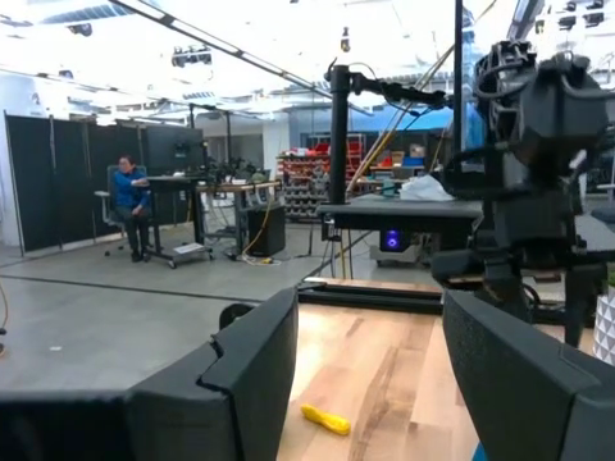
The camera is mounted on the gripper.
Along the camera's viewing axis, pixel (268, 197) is 4.8 m out.
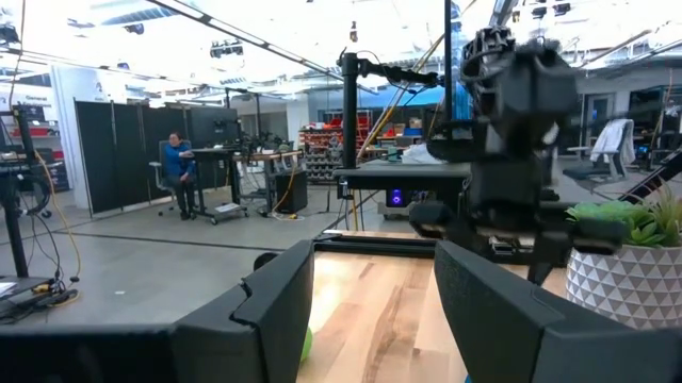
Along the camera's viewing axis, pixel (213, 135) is 4.8 m out.
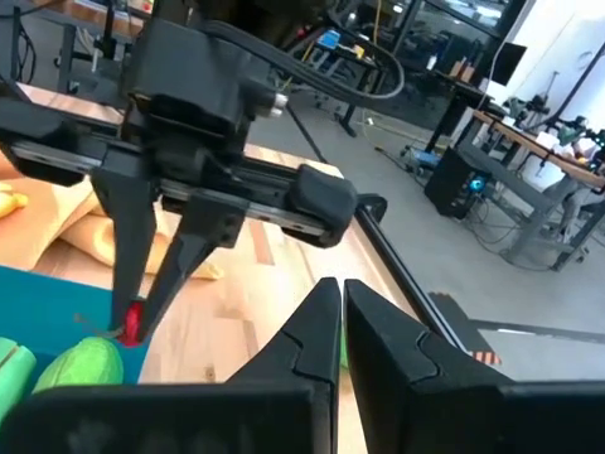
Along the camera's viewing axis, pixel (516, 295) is 2.7 m out.
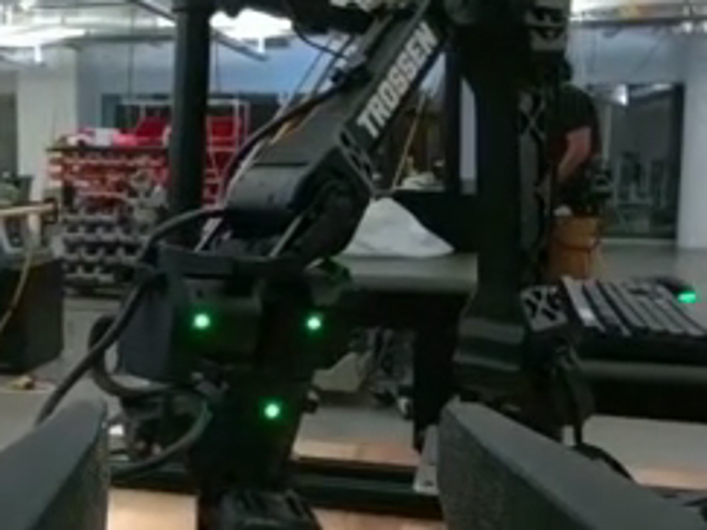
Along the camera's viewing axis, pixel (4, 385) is 3.8 m out.
